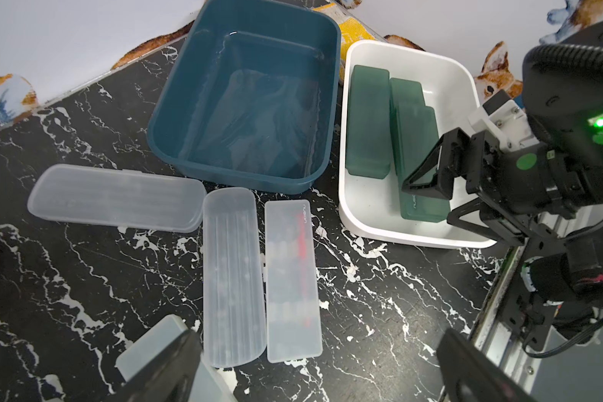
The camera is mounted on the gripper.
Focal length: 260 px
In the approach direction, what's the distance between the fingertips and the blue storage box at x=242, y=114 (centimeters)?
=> 40 cm
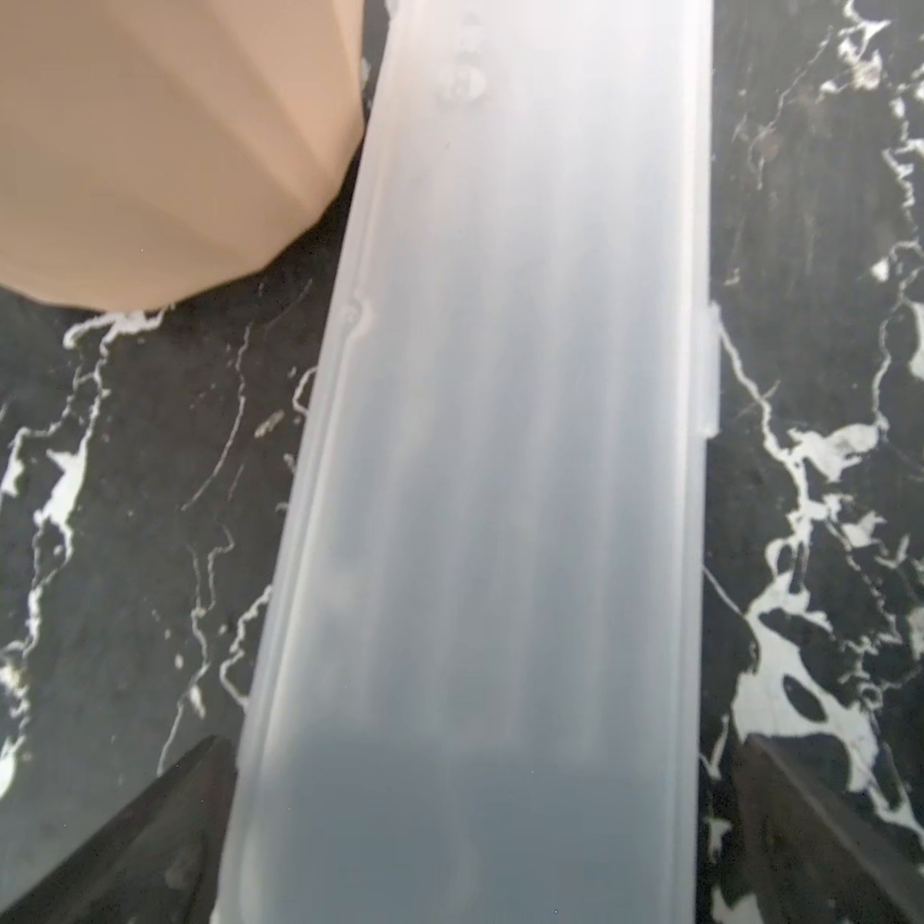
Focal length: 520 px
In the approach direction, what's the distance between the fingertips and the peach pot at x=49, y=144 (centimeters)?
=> 2 cm
